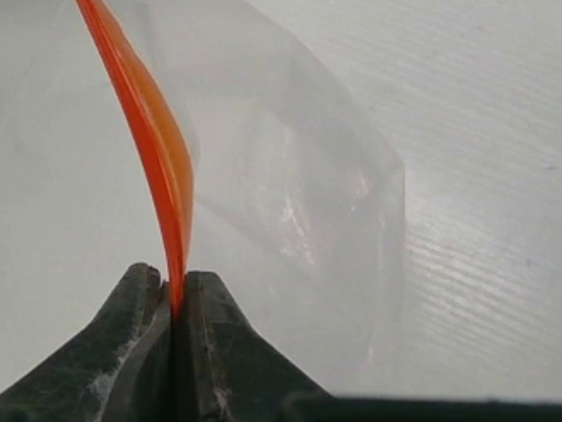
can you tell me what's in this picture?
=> a dark gripper is pinching something thin and orange, with clear plastic lying on a pale surface behind it.
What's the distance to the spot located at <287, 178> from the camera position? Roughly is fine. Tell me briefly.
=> Roughly 15 inches from the viewpoint.
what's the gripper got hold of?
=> a thin, shiny orange thing
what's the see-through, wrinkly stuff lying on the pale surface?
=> clear plastic, maybe a bag
